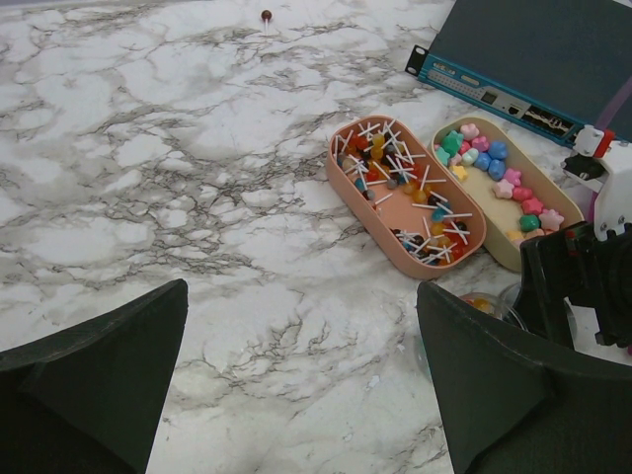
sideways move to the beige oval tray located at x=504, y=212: 224mm to the right
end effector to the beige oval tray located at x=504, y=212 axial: 234mm
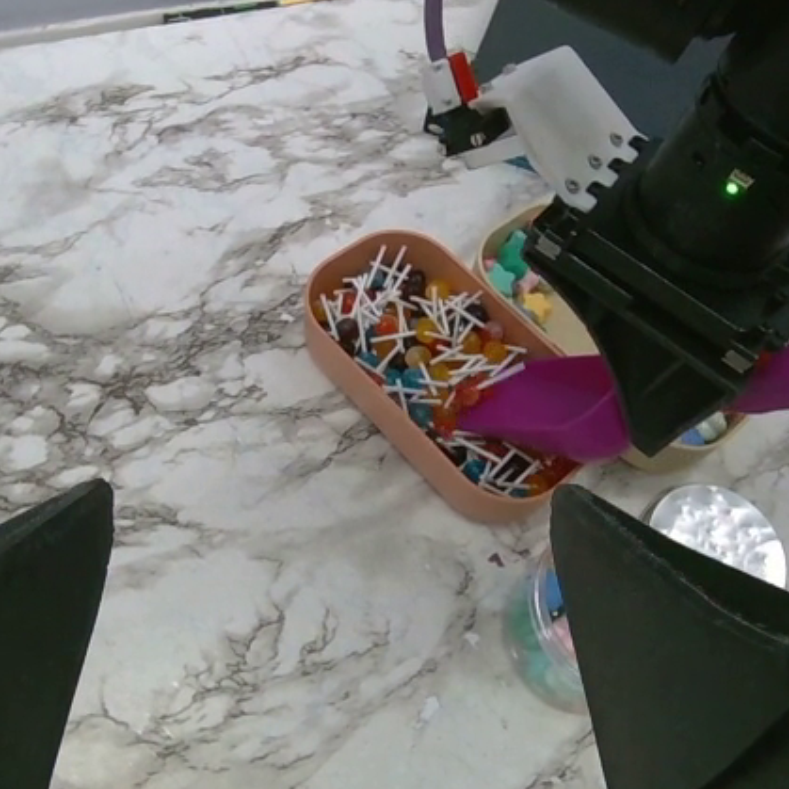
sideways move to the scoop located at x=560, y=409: 107mm to the right
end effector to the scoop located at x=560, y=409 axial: 159mm
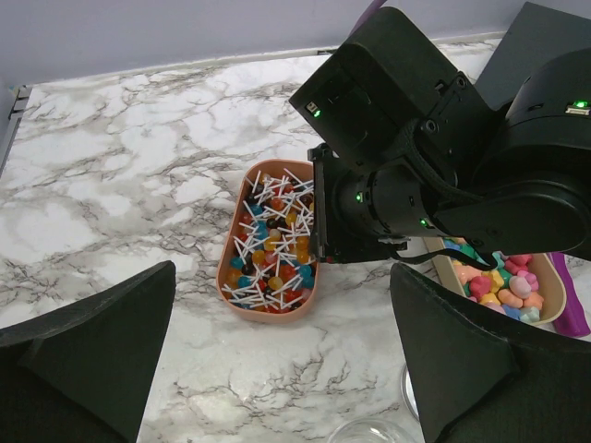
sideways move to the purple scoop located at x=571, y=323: 279mm to the right
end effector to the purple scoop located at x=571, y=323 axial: 73mm
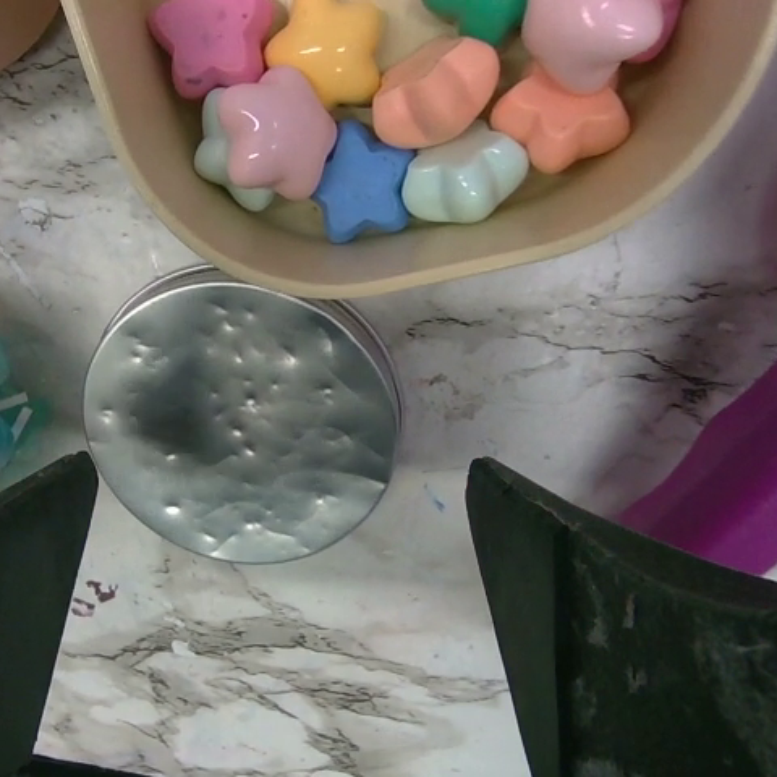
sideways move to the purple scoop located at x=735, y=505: 95mm to the right
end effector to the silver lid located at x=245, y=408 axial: 20mm
